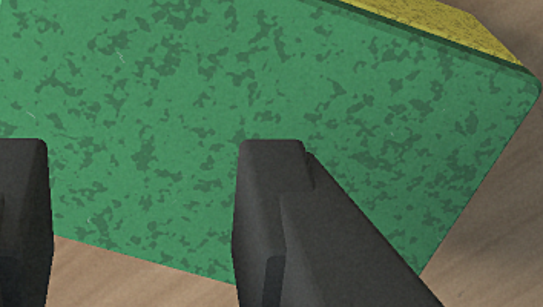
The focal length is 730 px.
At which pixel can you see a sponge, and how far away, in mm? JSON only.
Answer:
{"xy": [220, 62], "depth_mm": 114}

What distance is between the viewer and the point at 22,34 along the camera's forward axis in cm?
10.7

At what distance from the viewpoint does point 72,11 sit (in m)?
0.107

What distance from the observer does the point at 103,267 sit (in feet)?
0.571

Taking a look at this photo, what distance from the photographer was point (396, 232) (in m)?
0.137
